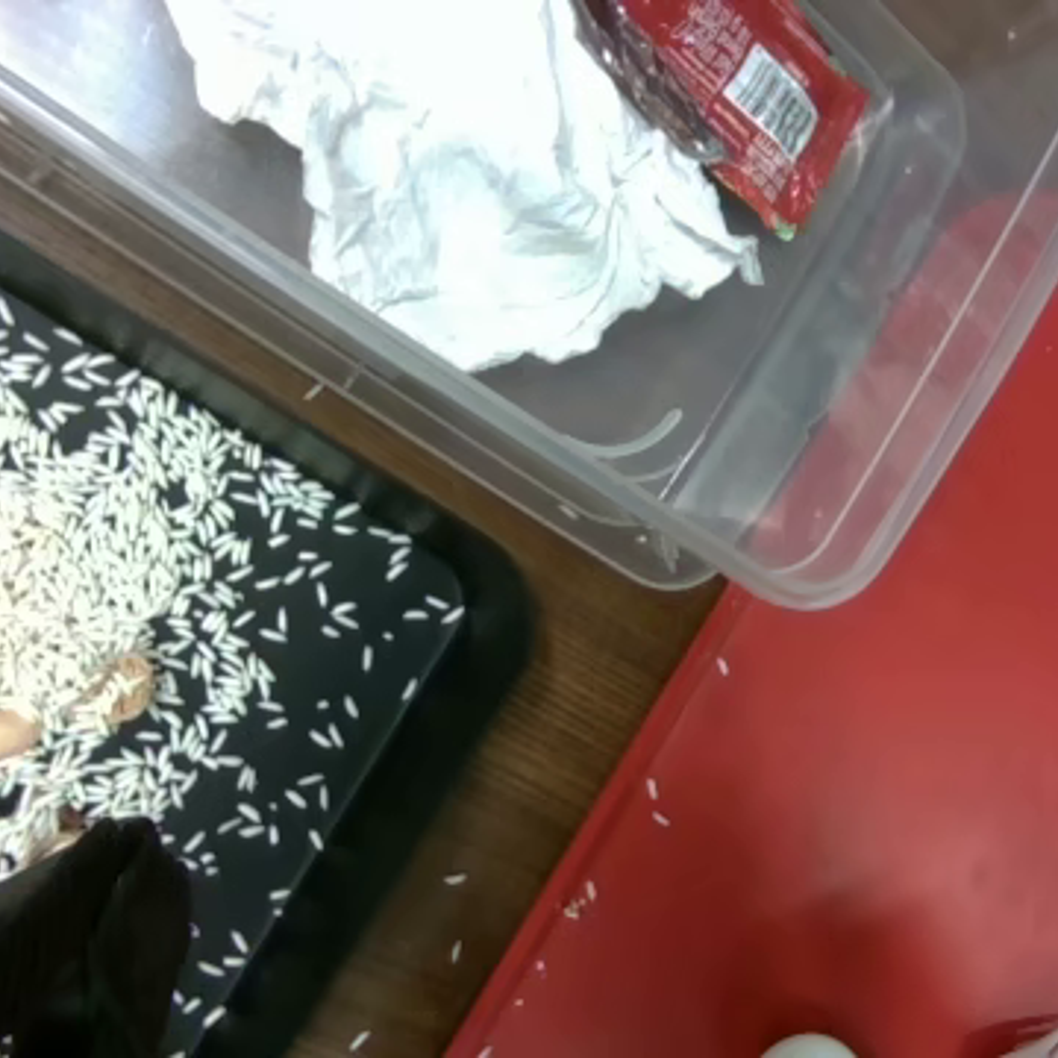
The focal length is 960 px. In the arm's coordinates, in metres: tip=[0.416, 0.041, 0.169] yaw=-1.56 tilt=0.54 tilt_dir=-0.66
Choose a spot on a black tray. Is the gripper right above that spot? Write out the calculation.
Black tray: at (427, 686)
Spot straight below the gripper: (412, 627)
Offset right in the picture ≈ 0.005 m
Offset up in the picture ≈ -0.017 m
Picture right, in the arm's axes = (cos(yaw), sin(yaw)) = (cos(-1.56), sin(-1.56)) = (0.011, -1.000)
Picture up, in the arm's axes = (-sin(yaw), cos(yaw)) = (1.000, 0.011)
Move = offset right × picture right + offset up × picture up = 0.005 × (0.011, -1.000) + (-0.017) × (1.000, 0.011) = (-0.017, -0.005) m
Goal = tip + move = (0.416, 0.041) + (-0.017, -0.005) = (0.399, 0.036) m
Length of the move = √((-0.017)² + (-0.005)²) = 0.018 m
Lined up (within 0.02 m)? 0.018 < 0.02, so yes
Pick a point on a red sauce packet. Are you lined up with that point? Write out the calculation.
Red sauce packet: at (747, 60)
Spot straight below the gripper: (412, 627)
Offset right in the picture ≈ 0.089 m
Offset up in the picture ≈ 0.158 m
Picture right, in the arm's axes = (cos(yaw), sin(yaw)) = (cos(-1.56), sin(-1.56)) = (0.011, -1.000)
Picture up, in the arm's axes = (-sin(yaw), cos(yaw)) = (1.000, 0.011)
Move = offset right × picture right + offset up × picture up = 0.089 × (0.011, -1.000) + 0.158 × (1.000, 0.011) = (0.159, -0.087) m
Goal = tip + move = (0.416, 0.041) + (0.159, -0.087) = (0.575, -0.046) m
Length of the move = √(0.159² + (-0.087)²) = 0.181 m
Lined up (within 0.02 m)? 0.181 ≥ 0.02, so no
